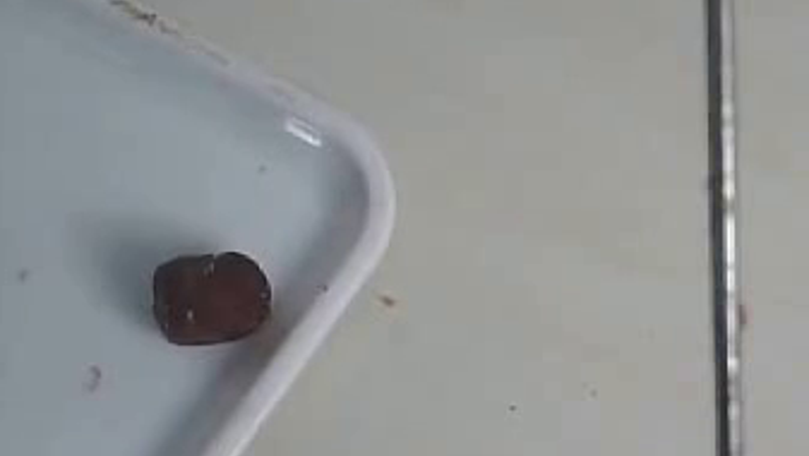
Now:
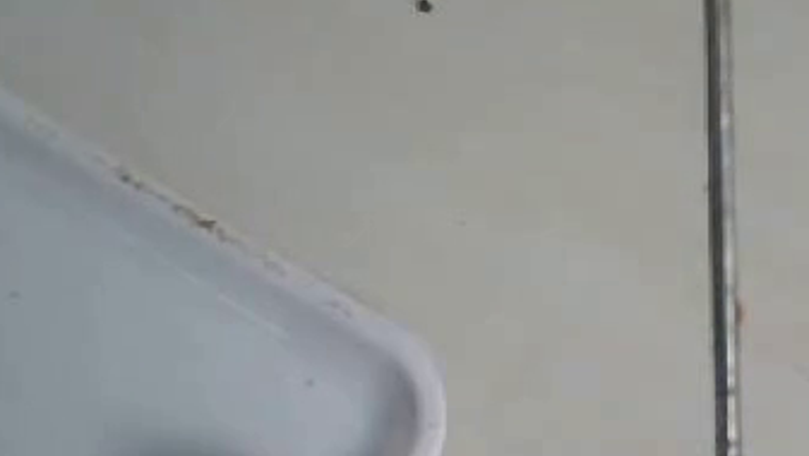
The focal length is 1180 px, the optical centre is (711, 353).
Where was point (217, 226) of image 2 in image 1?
[157, 19]
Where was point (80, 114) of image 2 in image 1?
out of view
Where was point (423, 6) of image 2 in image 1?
out of view
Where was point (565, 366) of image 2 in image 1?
[504, 150]
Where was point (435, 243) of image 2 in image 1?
[373, 35]
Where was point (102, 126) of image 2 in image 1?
out of view
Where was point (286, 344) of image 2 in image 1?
[238, 133]
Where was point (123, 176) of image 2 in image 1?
out of view
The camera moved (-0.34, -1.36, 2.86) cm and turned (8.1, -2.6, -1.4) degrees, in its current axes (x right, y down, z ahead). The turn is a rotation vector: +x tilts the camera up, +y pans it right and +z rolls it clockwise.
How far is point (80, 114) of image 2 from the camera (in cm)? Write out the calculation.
Same point in image 1: out of view, so can't triangulate
Estimated depth ≈ 32.2 cm
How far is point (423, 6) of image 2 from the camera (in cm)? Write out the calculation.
Same point in image 1: out of view, so can't triangulate
Estimated depth ≈ 34.7 cm
